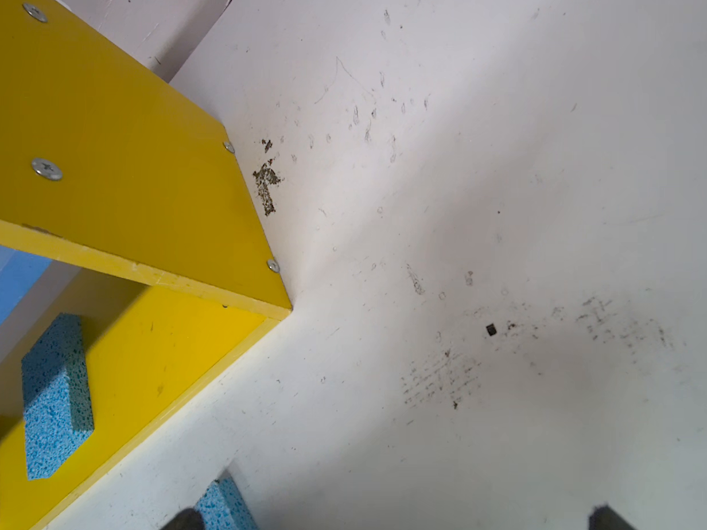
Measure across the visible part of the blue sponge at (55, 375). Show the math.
Physical size ≈ 12.7 cm
Opposite edges: (53, 320), (60, 465)
Apparent size = sqrt((60 - 53)^2 + (465 - 320)^2) = 145 px
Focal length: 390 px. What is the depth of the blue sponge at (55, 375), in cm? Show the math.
Distance = focal length * physical size / apparent size = 390 * 12.7 / 145 = 34.2 cm
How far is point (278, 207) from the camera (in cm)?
29.8
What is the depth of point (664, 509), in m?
0.16
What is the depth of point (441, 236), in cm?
22.8
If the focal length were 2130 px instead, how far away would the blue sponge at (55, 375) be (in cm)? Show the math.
Distance = focal length * physical size / apparent size = 2130 * 12.7 / 145 = 186.6 cm
